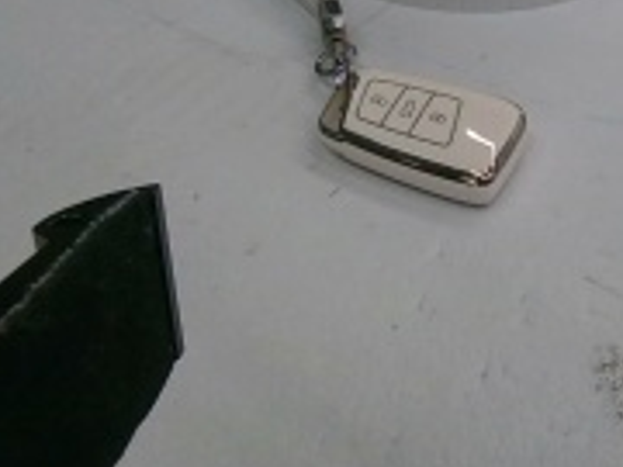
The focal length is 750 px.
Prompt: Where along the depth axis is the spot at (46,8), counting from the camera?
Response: 34 centimeters

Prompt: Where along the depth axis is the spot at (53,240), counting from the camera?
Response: 8 centimeters

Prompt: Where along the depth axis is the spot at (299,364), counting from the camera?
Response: 20 centimeters

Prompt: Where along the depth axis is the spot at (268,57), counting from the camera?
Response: 29 centimeters

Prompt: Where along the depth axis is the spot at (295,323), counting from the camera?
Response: 21 centimeters

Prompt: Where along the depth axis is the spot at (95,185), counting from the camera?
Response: 26 centimeters

